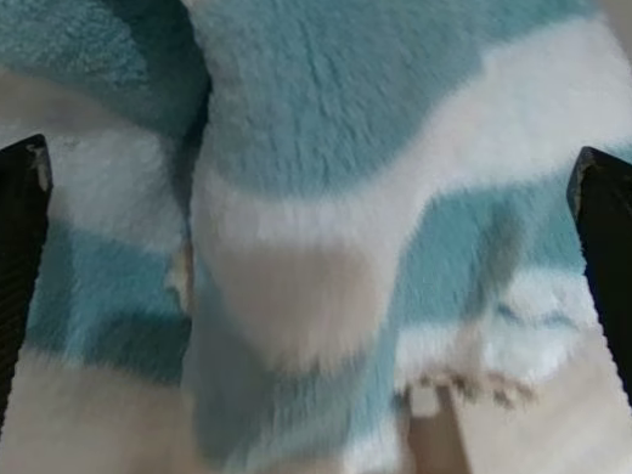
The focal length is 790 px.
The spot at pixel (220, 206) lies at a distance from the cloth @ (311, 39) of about 2.7 centimeters.
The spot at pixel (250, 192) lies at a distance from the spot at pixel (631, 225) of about 5.0 centimeters.
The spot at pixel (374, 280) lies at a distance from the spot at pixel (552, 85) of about 6.0 centimeters.
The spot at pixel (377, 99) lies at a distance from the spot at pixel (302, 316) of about 3.5 centimeters.
